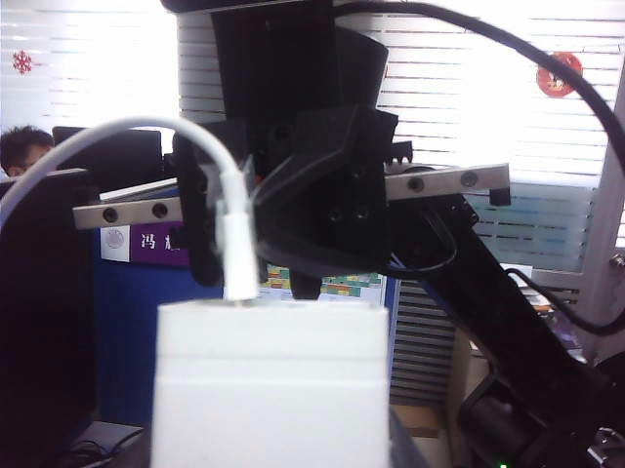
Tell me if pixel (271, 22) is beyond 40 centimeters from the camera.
No
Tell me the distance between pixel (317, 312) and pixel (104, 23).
185.8 centimeters
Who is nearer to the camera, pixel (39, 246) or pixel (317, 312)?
Pixel (317, 312)
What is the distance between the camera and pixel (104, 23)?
159.0 centimeters
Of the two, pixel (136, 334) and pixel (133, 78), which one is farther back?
Pixel (133, 78)
